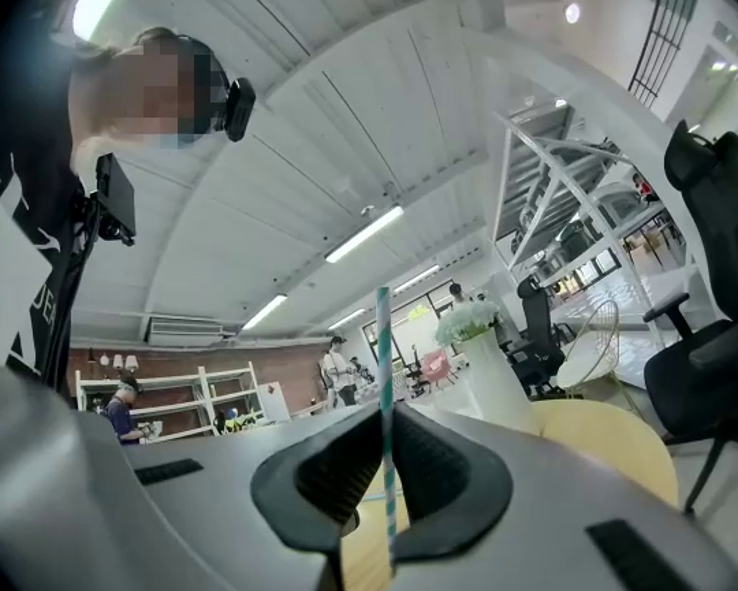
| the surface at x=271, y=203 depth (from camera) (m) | 2.09 |
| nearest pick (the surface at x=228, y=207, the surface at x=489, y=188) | surface at x=228, y=207 |
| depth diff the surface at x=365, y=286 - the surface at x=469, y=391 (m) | 1.19 |
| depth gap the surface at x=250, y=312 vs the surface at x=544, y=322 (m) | 2.75 |
